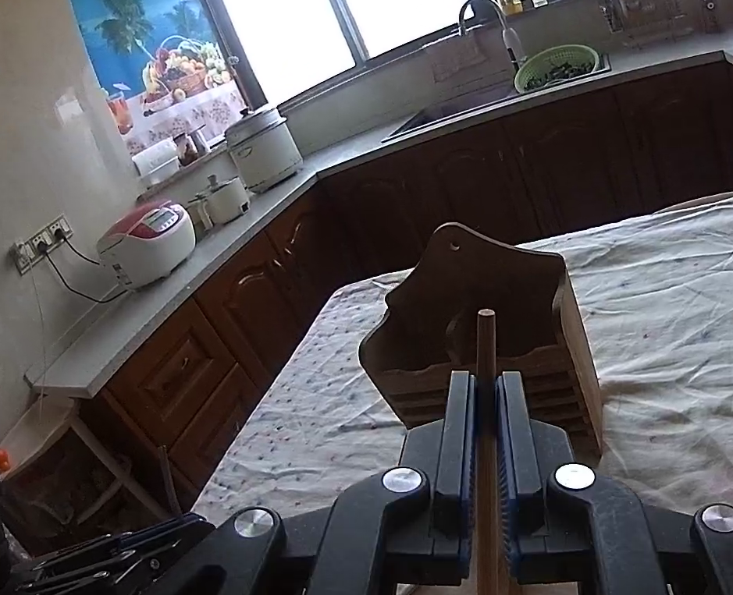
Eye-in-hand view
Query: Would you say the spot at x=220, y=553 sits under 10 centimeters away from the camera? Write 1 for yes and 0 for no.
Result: 1
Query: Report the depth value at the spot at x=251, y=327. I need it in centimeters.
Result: approximately 139.5 centimeters
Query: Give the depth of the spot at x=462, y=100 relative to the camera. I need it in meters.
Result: approximately 1.753 meters
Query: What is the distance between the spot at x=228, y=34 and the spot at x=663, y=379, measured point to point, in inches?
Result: approximately 104.9 inches
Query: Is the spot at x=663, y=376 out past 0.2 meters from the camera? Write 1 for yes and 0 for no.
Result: 1
